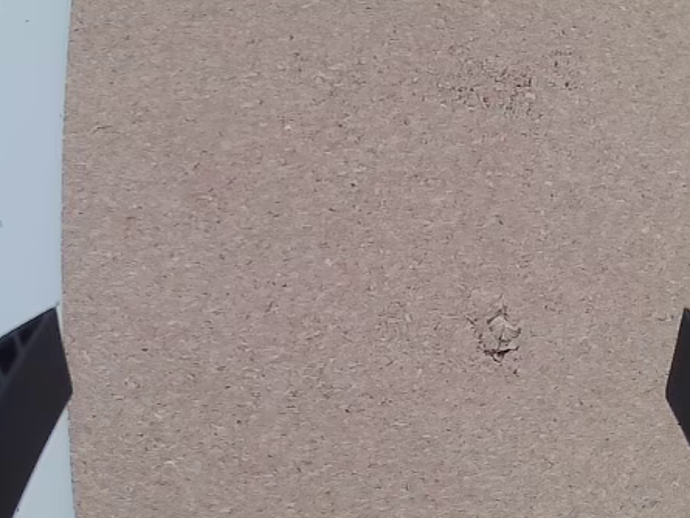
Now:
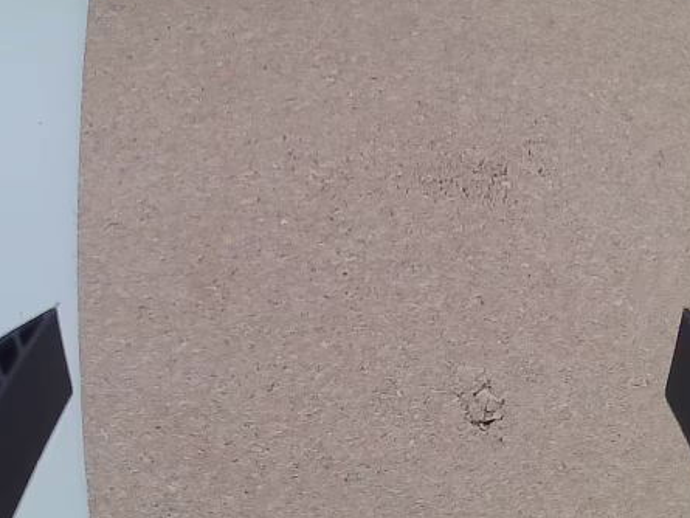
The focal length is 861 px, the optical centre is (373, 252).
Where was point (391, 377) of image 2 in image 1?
[399, 300]
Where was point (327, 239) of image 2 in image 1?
[335, 147]
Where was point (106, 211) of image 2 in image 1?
[95, 114]
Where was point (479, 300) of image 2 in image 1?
[498, 219]
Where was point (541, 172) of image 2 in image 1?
[568, 86]
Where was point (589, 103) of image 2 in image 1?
[620, 15]
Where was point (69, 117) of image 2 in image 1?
[59, 13]
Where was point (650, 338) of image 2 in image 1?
[676, 270]
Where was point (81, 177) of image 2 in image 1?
[70, 77]
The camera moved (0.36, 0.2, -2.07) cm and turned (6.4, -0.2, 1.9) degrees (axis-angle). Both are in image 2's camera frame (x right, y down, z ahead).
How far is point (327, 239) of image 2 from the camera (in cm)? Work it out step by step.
Same point in image 1: (335, 147)
Lens distortion: small
With the camera's turn undone = (335, 147) rotated by (-6.4, 0.2, -1.9) degrees = (336, 245)
Parallax in x = 336 - 327 = 9 px, too small to triangulate
Estimated depth ~ 26.0 cm
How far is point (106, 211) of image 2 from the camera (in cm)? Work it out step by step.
Same point in image 1: (95, 114)
Lens distortion: too large to triangulate
Estimated depth ~ 25.8 cm
